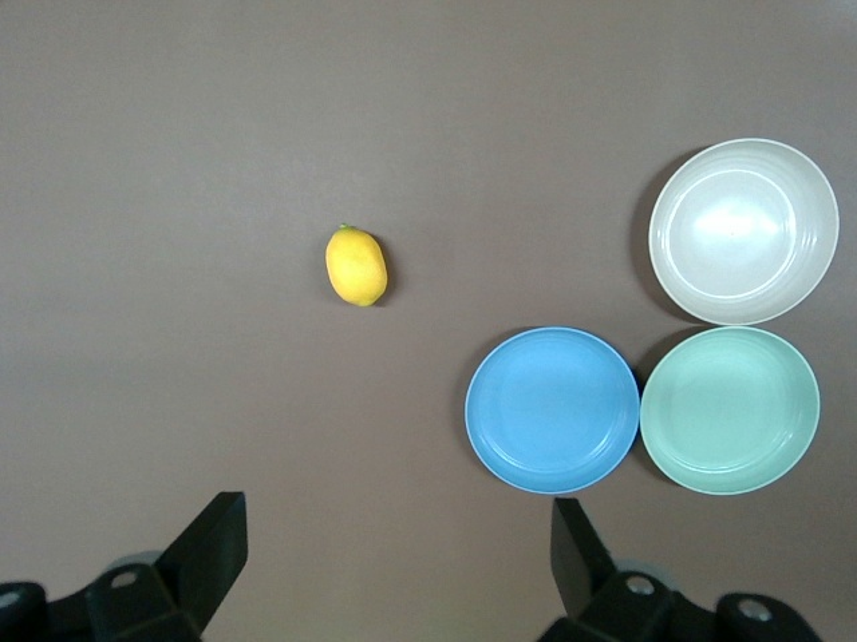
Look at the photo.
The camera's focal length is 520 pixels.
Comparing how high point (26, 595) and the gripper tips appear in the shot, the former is lower.
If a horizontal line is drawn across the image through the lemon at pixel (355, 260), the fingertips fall below it.
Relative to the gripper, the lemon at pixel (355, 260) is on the left.
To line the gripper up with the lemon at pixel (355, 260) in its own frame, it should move 7.2 centimetres left and 9.8 centimetres up.
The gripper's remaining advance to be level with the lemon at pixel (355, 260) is 39.4 centimetres.
